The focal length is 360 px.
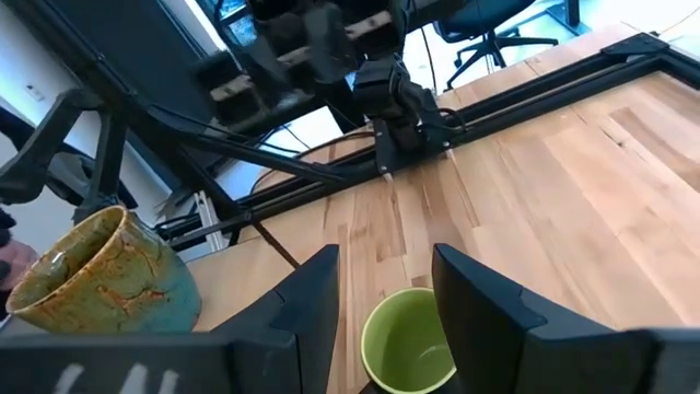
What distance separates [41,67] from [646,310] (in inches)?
137.30

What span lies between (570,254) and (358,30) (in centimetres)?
31.6

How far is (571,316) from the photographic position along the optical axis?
0.209ft

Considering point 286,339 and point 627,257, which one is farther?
point 627,257

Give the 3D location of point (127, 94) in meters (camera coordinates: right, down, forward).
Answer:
(-0.333, -0.150, 0.509)

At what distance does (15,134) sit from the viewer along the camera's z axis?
6.882 ft

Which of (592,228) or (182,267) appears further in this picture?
(592,228)

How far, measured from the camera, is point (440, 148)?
59.0cm

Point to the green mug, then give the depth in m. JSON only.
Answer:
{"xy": [410, 340], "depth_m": 0.340}

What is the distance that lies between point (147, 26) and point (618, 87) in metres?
3.209

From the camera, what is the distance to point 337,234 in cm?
56.2

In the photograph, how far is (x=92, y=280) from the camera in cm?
24.6

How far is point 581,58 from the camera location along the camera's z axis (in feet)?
1.974

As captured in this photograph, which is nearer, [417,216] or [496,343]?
[496,343]

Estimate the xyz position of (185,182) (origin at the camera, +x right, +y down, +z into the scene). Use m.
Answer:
(-0.298, -0.028, 0.611)

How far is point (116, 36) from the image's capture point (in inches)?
102.66

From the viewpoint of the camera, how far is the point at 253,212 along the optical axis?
70.0 centimetres

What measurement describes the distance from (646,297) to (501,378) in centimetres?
34.9
